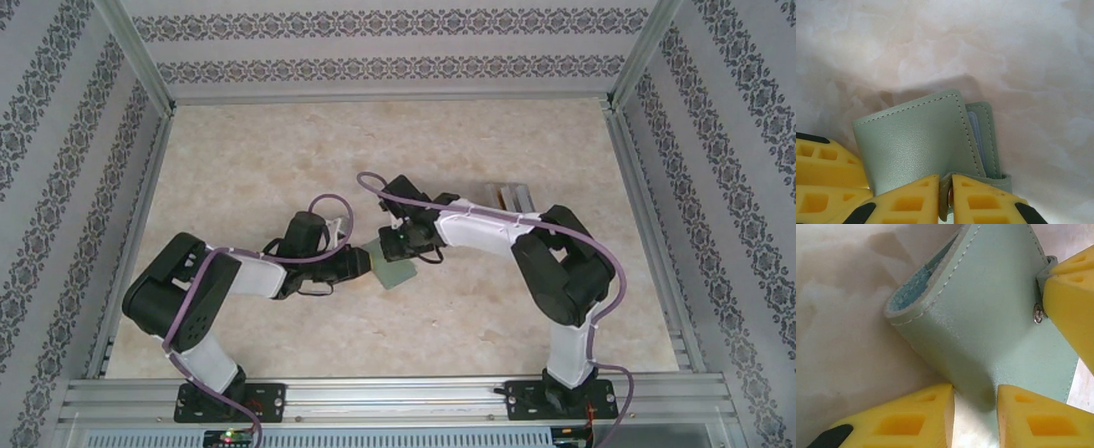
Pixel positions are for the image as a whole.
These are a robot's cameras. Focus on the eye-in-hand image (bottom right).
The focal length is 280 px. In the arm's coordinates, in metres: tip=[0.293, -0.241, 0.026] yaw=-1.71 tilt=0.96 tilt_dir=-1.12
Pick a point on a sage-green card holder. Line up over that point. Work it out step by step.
Sage-green card holder: pixel (978, 315)
Spot straight below the gripper: (976, 397)
Offset right in the picture: about -0.005 m
Offset up in the picture: about 0.029 m
Picture right, in the arm's axes = (cos(yaw), sin(yaw)) = (cos(-1.71), sin(-1.71)) = (-0.139, -0.990)
Picture up, in the arm's axes = (-sin(yaw), cos(yaw)) = (0.990, -0.139)
Move = offset right * picture right + offset up * picture up = -0.005 * (-0.139, -0.990) + 0.029 * (0.990, -0.139) = (0.029, 0.001) m
Goal = tip + move = (0.293, -0.241) + (0.029, 0.001) = (0.322, -0.240) m
Length of the move = sqrt(0.029^2 + 0.001^2) = 0.029 m
Lined up to begin with (within 0.02 m)? 0.029 >= 0.02, so no
